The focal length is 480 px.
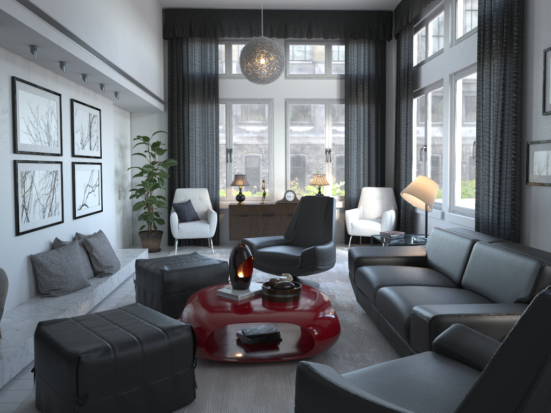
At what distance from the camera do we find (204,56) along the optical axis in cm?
660

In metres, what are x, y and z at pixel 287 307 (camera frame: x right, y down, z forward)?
(0.07, 0.69, 2.72)

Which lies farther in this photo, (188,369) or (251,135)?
(251,135)

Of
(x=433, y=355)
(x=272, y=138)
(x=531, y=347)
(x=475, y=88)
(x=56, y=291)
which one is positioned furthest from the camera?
(x=272, y=138)

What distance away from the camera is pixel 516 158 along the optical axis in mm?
3677

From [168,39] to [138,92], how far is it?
1747mm

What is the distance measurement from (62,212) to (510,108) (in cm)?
376

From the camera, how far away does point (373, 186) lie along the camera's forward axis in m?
6.76

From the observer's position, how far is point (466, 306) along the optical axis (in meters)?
2.32

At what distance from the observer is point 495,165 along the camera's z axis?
12.7 ft

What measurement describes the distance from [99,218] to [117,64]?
1.67 metres

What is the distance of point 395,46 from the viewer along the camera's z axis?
22.5 ft

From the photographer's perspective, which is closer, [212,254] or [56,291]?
[56,291]

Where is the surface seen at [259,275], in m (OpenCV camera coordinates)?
(-0.17, 0.89, 4.85)

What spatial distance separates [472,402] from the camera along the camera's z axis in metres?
1.17

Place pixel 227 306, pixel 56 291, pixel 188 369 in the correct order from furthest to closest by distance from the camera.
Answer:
pixel 56 291 > pixel 227 306 > pixel 188 369

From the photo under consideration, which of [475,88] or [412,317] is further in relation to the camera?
[475,88]

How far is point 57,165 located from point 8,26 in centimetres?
151

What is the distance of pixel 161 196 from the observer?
6.35 meters

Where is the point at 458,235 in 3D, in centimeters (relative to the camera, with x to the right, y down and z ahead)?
(128, 33, 333)

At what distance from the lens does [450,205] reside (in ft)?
16.9

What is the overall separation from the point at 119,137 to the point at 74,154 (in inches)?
75.5

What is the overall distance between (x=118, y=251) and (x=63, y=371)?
3.66 metres
